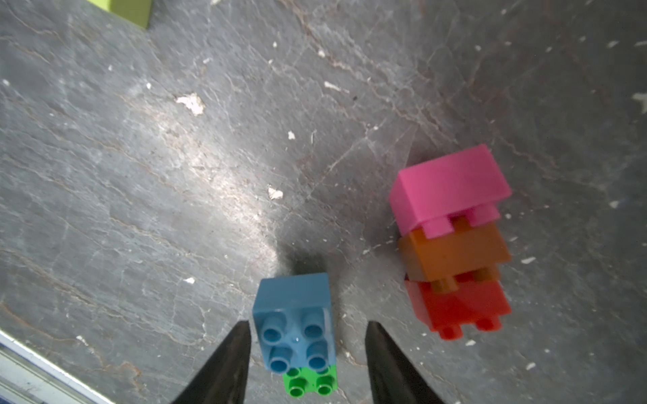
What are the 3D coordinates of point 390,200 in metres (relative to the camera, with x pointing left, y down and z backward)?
(-0.039, -0.001, -0.112)

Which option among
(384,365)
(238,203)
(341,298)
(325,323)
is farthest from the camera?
(341,298)

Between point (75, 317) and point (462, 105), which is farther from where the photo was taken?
point (75, 317)

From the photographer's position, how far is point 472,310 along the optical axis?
94 millimetres

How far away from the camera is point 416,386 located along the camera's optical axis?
0.201 ft

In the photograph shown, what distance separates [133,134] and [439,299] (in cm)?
15.3

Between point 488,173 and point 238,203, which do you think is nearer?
point 488,173

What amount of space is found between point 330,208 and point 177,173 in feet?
0.25

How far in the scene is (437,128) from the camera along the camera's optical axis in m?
0.10

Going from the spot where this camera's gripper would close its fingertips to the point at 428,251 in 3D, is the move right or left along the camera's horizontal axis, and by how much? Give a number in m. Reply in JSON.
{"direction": "right", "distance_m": 0.045}

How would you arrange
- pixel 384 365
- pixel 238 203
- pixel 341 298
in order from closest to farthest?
pixel 384 365 → pixel 238 203 → pixel 341 298

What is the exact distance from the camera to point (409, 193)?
0.270 feet

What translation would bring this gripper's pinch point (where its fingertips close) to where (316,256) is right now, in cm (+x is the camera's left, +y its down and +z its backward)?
(-0.2, -2.3, -3.0)

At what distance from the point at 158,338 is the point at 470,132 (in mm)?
210

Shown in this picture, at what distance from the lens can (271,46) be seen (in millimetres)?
92

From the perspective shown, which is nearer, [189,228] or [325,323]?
[325,323]

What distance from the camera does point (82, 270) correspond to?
129mm

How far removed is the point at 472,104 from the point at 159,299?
0.19 metres

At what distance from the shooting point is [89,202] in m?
0.12

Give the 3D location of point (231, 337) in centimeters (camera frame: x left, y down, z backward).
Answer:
(2.9, 4.5, -8.2)

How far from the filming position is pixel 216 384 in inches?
2.47

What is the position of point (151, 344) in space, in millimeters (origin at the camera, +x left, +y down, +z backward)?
(105, 87, -149)

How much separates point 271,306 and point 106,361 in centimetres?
15.2

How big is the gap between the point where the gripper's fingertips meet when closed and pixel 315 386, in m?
0.05

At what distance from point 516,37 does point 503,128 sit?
3.3 centimetres

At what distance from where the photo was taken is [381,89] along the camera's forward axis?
3.83 inches

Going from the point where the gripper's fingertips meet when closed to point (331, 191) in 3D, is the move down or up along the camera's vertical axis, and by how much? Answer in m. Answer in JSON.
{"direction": "up", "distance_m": 0.056}
